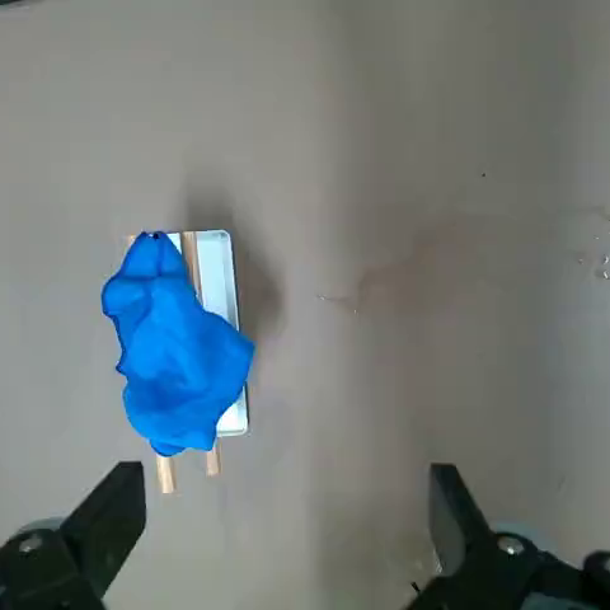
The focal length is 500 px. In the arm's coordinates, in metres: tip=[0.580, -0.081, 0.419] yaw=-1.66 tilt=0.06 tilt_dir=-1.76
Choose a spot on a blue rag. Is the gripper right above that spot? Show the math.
Blue rag: pixel (174, 345)
Going straight down, the gripper lands at: (293, 307)
Gap right in the picture ≈ -0.099 m
Gap up in the picture ≈ -0.011 m
Picture right, in the arm's axes = (cos(yaw), sin(yaw)) = (cos(-1.66), sin(-1.66)) = (-0.089, -0.996)
Picture up, in the arm's axes = (-sin(yaw), cos(yaw)) = (0.996, -0.089)
Move = gap right × picture right + gap up × picture up = -0.099 × (-0.089, -0.996) + (-0.011) × (0.996, -0.089) = (-0.002, 0.100) m
New position = tip + move = (0.580, -0.081) + (-0.002, 0.100) = (0.578, 0.019) m
Distance to move = √((-0.002)² + 0.100²) = 0.100 m
Lined up (within 0.02 m)? 0.100 ≥ 0.02, so no
